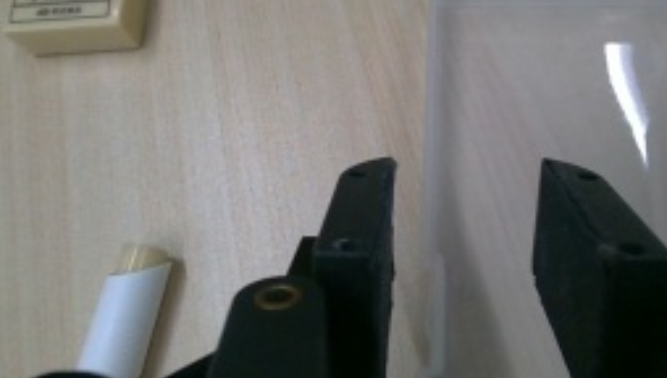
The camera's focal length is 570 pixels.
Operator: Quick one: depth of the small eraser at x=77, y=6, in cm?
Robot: 15.9
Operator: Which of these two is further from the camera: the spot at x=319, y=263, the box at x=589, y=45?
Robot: box at x=589, y=45
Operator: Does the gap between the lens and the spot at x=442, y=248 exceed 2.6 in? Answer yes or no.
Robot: Yes
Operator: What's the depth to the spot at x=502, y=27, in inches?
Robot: 5.9
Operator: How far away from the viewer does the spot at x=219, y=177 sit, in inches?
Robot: 5.9
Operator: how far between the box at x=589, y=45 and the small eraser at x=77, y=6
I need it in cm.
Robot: 13.7
